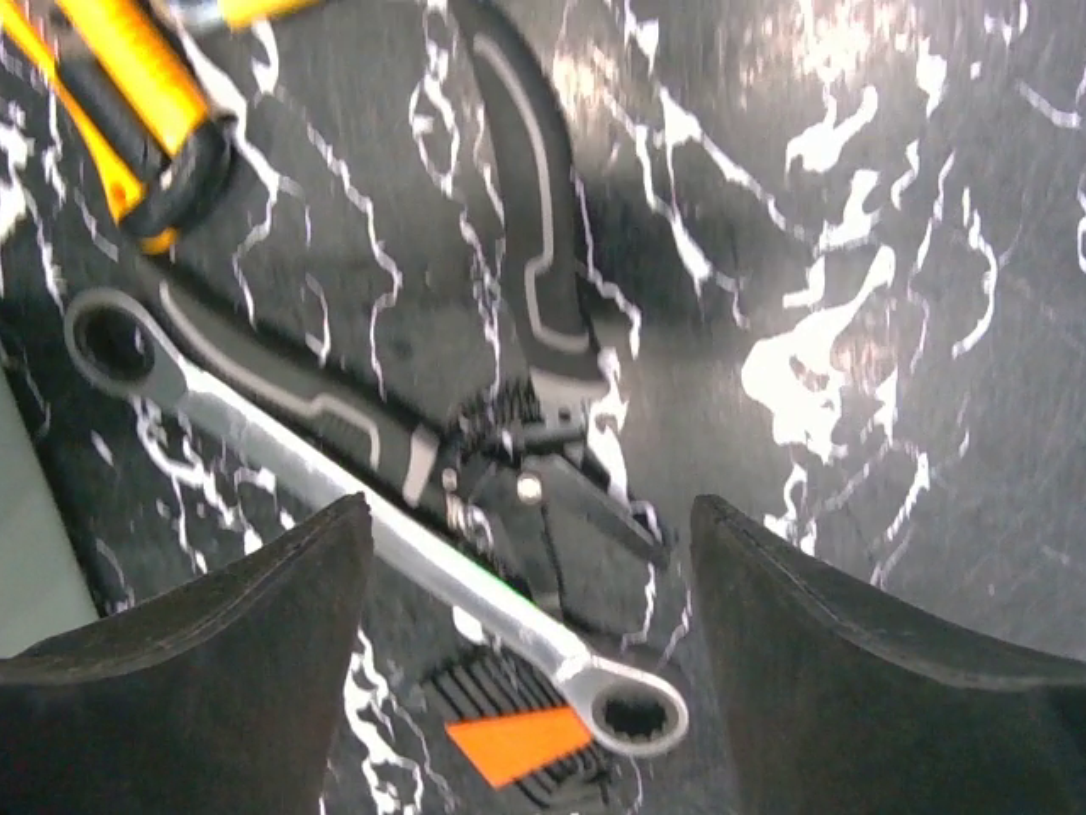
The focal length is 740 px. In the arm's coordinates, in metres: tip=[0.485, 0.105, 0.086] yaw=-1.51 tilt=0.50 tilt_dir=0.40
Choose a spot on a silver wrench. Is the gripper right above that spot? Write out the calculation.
Silver wrench: pixel (608, 688)
Spot straight below the gripper: (566, 401)
Offset right in the picture ≈ 0.016 m
Offset up in the picture ≈ -0.102 m
Picture right, in the arm's axes = (cos(yaw), sin(yaw)) = (cos(-1.51), sin(-1.51)) = (0.061, -0.998)
Picture up, in the arm's axes = (-sin(yaw), cos(yaw)) = (0.998, 0.061)
Move = offset right × picture right + offset up × picture up = 0.016 × (0.061, -0.998) + (-0.102) × (0.998, 0.061) = (-0.101, -0.022) m
Target = tip + move = (0.485, 0.105) + (-0.101, -0.022) = (0.384, 0.083) m
Distance to move = √((-0.101)² + (-0.022)²) = 0.103 m
Lined up (within 0.02 m)? 0.103 ≥ 0.02, so no
